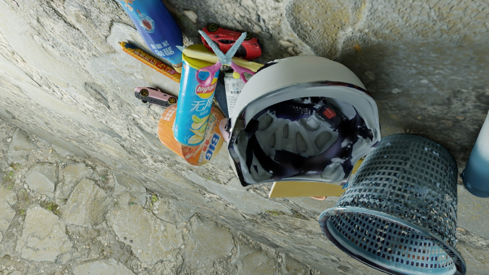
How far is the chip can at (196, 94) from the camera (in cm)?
68.4
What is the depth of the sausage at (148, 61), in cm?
76.0
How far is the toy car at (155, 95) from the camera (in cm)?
90.8
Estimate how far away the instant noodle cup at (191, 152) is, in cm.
87.3
